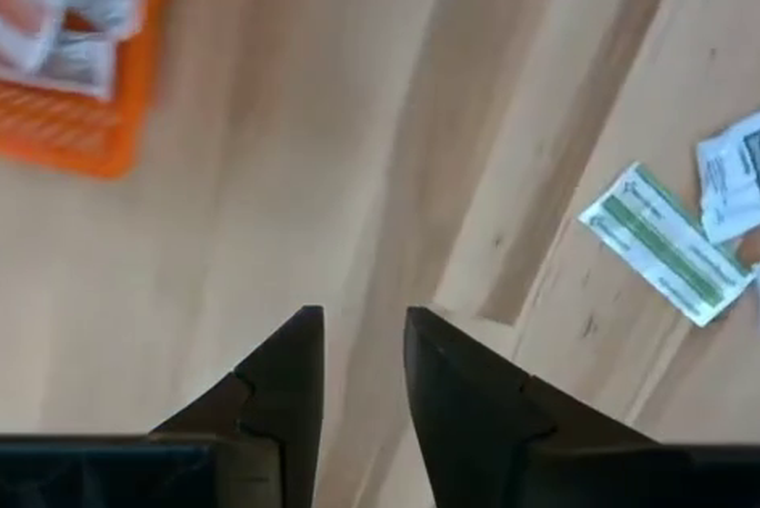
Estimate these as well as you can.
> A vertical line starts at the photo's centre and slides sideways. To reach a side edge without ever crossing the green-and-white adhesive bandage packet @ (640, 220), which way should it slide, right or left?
left
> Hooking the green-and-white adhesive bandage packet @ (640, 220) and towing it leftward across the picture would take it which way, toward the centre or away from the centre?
toward the centre
